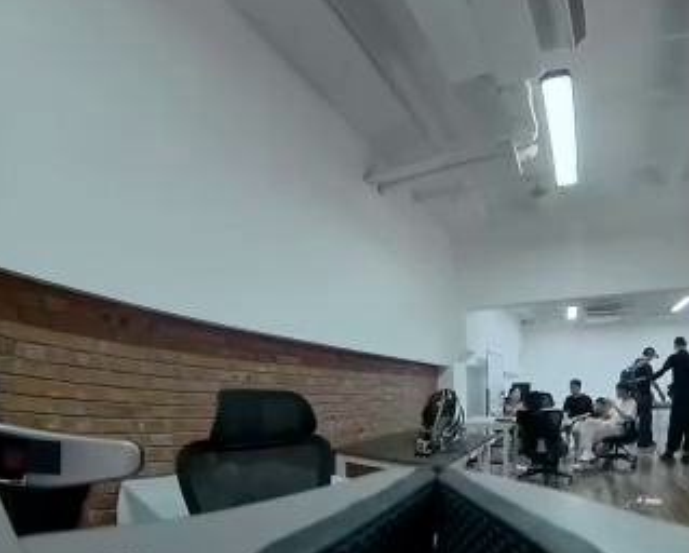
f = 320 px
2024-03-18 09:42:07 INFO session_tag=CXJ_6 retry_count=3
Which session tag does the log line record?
The session tag recorded is CXJ_6.

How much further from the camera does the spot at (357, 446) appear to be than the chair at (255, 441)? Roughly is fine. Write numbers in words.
one hundred twelve centimetres

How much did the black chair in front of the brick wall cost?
Can't tell from the photo

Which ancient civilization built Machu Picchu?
The Inca

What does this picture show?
It shows an office-like room with a white wall above a band of brick, a black mesh chair and desks nearby, and a group of people sitting and standing in the background.

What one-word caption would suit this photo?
Office

